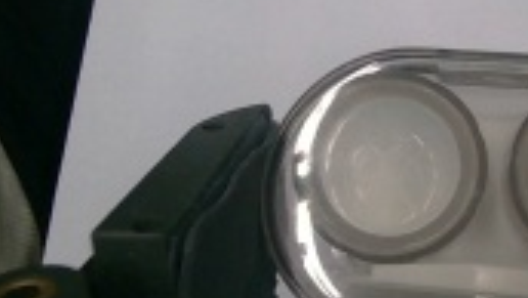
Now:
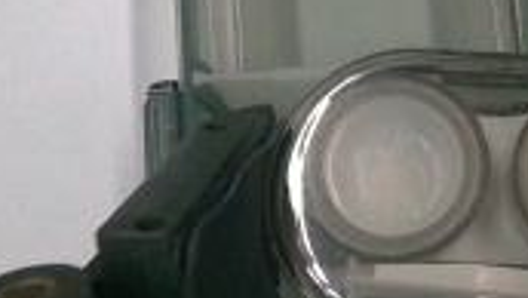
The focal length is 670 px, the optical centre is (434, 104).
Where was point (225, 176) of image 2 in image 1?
on the gripper
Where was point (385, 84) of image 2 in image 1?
moved
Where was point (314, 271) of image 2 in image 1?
moved
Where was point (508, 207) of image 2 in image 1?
moved
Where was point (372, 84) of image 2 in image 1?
moved
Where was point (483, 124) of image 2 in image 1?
moved
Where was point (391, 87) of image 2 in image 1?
moved
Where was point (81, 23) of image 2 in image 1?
out of view
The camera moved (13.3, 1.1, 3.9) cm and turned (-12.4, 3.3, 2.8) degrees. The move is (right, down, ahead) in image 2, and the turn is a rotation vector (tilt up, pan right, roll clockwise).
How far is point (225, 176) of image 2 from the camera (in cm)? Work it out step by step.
In image 1: it moves with the camera, so can't triangulate
Estimated depth ≈ 7.3 cm
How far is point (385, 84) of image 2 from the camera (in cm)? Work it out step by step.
In image 1: it moved, so can't triangulate
Estimated depth ≈ 8.0 cm
